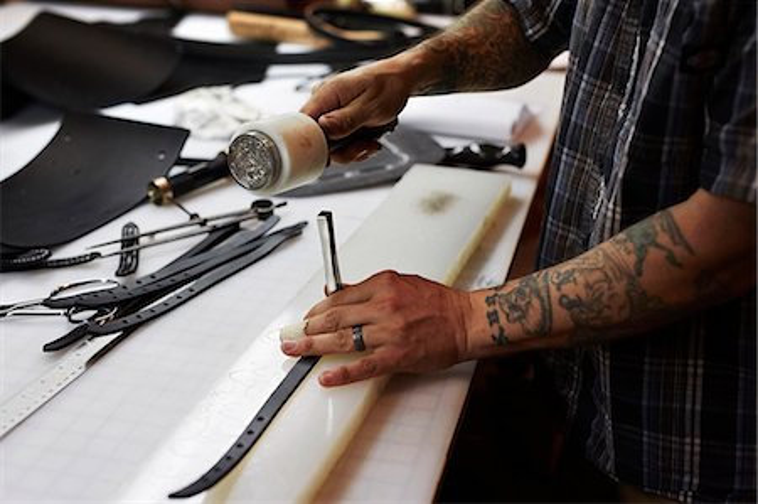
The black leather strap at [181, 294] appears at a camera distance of 1.247 metres.
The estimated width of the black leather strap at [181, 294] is 0.020 metres.
